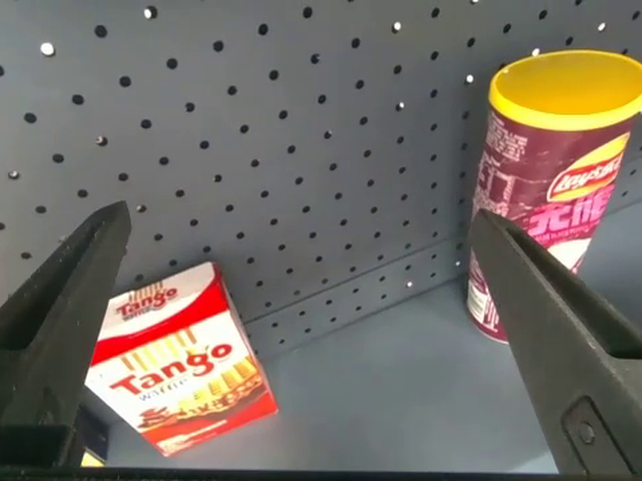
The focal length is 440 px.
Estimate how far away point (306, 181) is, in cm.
29.6
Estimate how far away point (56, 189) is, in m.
0.247
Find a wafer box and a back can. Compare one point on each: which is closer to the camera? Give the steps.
Wafer box: pixel (177, 368), depth ≈ 28.2 cm
Back can: pixel (561, 174), depth ≈ 23.9 cm
Comparison: 23.9 < 28.2
Closer to the camera: back can
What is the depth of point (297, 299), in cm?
36.4
